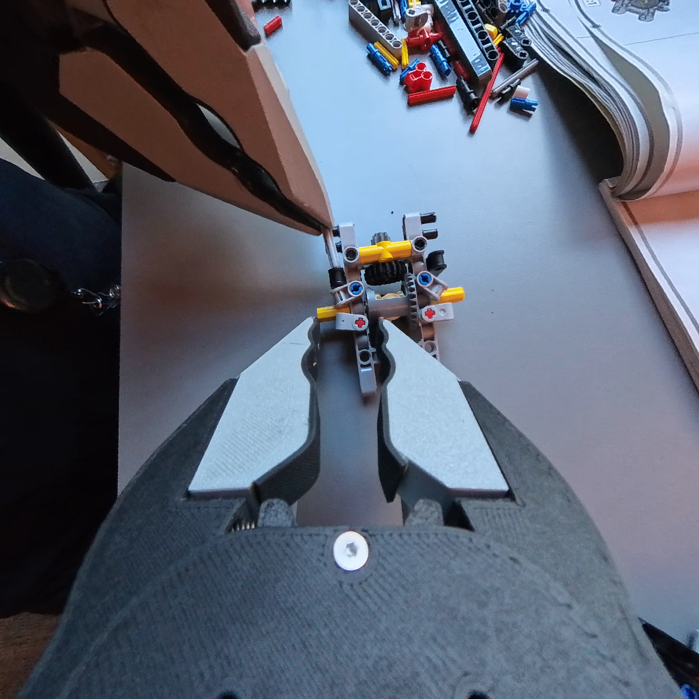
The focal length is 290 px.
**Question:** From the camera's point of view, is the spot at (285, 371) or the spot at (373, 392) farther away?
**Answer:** the spot at (373, 392)

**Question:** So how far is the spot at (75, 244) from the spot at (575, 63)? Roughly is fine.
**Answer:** 0.34 m

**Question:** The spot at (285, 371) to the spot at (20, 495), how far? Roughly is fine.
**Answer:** 0.19 m

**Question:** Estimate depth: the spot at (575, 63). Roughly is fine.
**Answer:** 0.18 m

